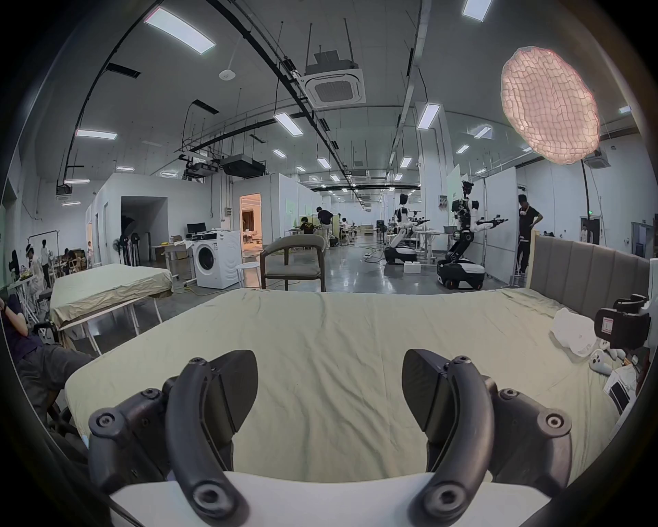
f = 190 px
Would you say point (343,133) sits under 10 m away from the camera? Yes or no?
Yes
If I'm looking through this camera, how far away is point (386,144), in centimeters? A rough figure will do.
748 cm
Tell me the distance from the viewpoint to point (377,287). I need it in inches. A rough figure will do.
108 in
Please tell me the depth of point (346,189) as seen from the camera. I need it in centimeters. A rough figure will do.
788 cm
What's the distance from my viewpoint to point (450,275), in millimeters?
2320 mm
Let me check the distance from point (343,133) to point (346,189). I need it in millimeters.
2478 mm
